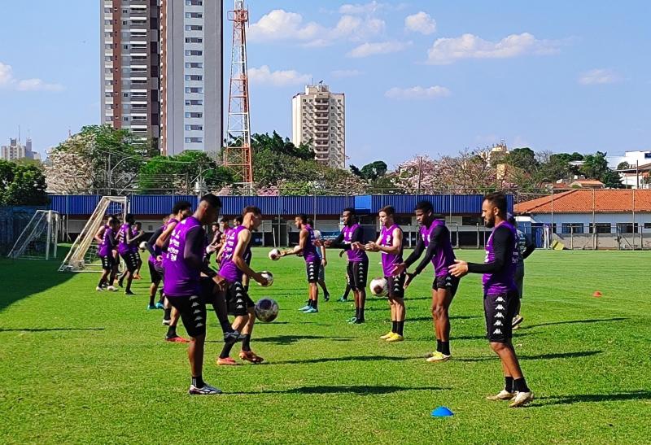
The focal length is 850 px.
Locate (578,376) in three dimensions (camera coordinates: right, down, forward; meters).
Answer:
(3.10, 1.88, 10.46)

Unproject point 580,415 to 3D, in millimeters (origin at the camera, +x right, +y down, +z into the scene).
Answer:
(2487, 1880, 8320)

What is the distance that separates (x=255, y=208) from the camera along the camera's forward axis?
1153 cm

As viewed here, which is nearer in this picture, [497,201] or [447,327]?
[497,201]

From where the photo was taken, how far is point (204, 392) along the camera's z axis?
9180 mm

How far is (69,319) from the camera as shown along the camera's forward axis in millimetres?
16891

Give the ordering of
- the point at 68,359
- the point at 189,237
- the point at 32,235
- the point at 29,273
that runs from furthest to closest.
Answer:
1. the point at 32,235
2. the point at 29,273
3. the point at 68,359
4. the point at 189,237

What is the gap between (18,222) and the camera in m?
46.8

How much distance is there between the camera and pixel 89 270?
1389 inches

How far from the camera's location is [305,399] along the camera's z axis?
902 cm

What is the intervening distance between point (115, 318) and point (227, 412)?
9416 millimetres

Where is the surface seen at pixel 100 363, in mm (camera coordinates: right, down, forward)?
(-2996, 1875, 11367)

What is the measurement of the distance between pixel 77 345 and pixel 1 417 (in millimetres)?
5077

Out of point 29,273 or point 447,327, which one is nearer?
point 447,327

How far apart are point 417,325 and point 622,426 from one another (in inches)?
319

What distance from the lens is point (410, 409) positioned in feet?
27.9

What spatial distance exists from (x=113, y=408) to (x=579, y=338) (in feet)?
27.0

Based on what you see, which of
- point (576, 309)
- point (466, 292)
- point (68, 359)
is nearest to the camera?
point (68, 359)

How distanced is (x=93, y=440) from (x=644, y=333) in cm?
1020

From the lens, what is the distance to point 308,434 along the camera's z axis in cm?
747

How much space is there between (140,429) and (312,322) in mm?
9080

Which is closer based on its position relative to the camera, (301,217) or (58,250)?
(301,217)

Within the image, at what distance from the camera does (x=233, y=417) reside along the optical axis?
814 centimetres
